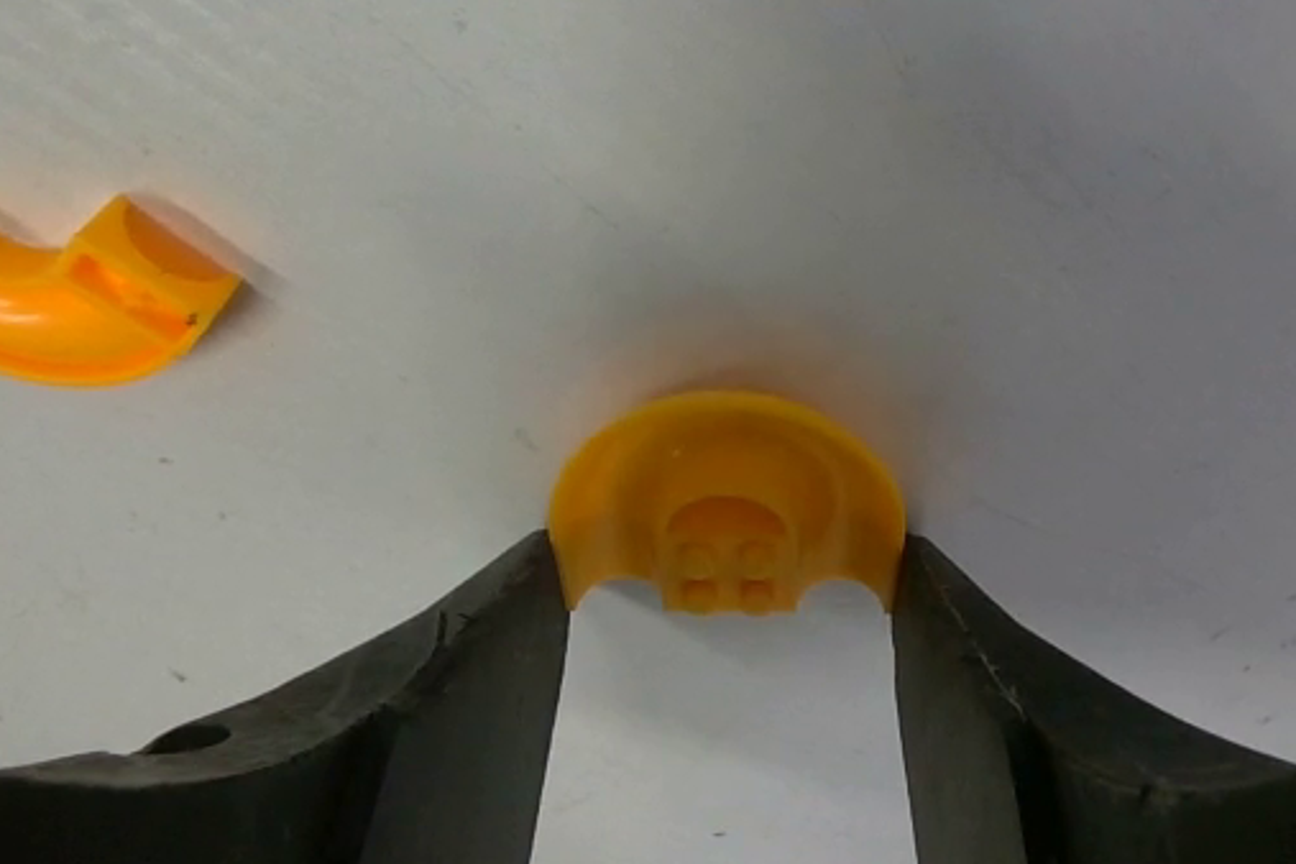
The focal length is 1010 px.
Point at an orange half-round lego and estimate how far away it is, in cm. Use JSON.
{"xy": [734, 499], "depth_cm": 13.3}
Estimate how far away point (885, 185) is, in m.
0.111
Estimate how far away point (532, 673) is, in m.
0.125
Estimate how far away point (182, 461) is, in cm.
14.0
